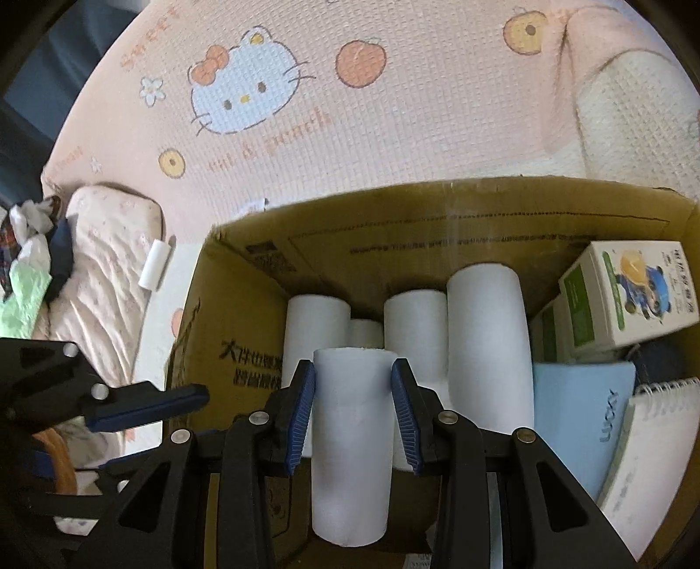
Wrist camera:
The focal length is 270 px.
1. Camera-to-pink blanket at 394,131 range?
29.8 cm
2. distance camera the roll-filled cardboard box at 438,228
13.1 cm
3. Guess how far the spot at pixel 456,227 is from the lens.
12.9 cm
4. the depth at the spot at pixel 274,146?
33.8 cm
